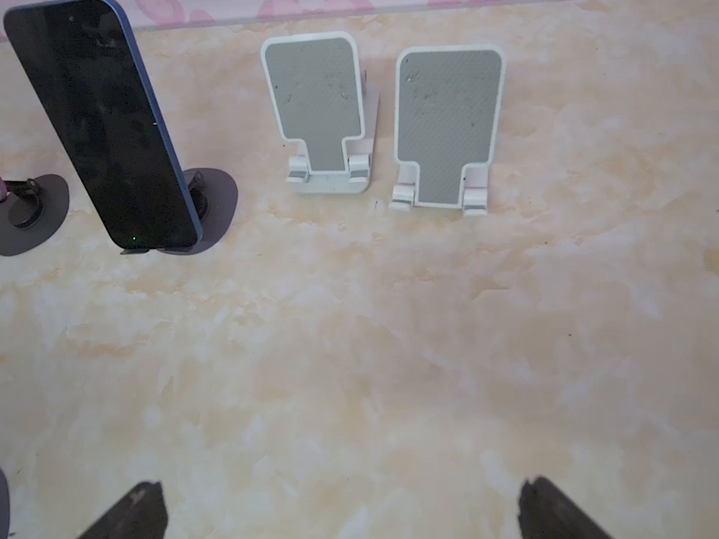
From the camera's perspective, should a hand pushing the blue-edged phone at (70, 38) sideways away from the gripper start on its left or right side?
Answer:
right
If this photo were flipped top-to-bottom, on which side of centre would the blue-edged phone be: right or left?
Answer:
left
